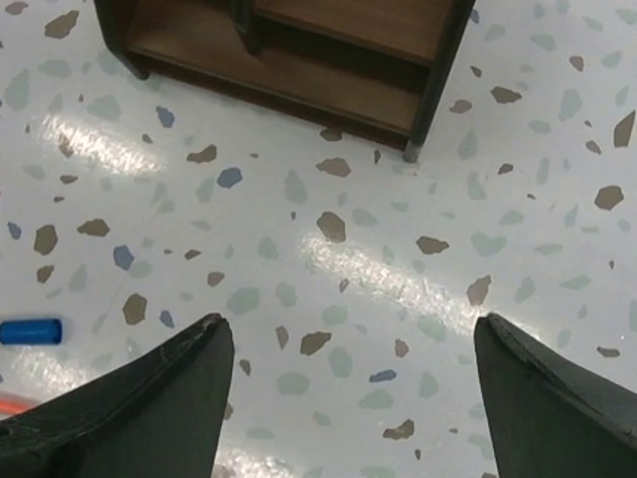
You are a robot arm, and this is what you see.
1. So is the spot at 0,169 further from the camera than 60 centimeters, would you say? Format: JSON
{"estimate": false}
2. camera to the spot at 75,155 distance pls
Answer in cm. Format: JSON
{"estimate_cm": 37.7}
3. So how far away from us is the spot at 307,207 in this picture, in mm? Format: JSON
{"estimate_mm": 365}
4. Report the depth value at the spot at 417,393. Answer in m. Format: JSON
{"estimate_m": 0.347}
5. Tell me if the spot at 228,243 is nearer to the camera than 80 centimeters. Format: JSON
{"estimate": true}
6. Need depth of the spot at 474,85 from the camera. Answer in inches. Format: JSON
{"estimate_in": 14.5}
